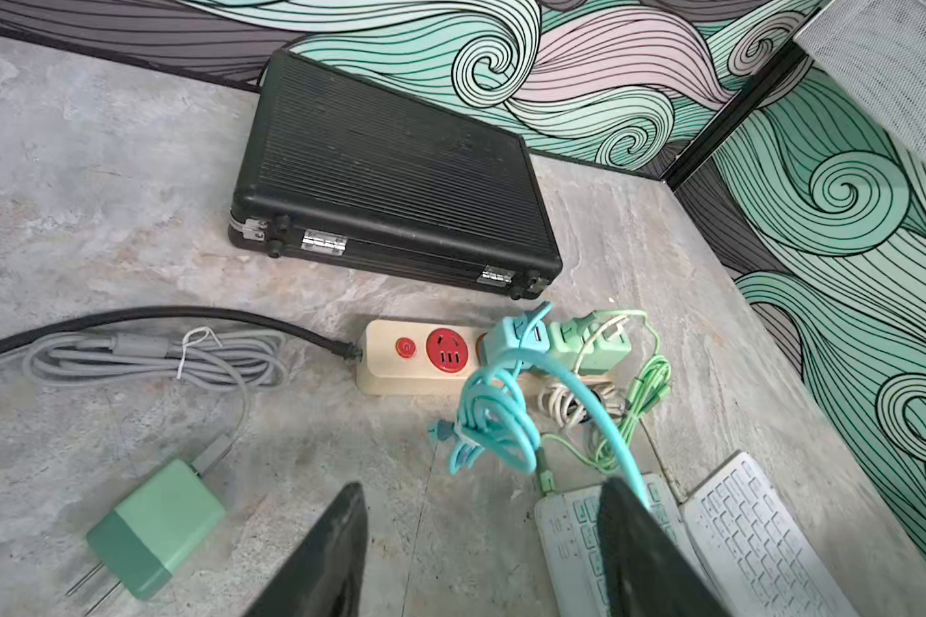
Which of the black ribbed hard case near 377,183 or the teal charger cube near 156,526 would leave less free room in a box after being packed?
The black ribbed hard case
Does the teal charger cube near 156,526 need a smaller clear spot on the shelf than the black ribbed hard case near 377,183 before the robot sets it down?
Yes
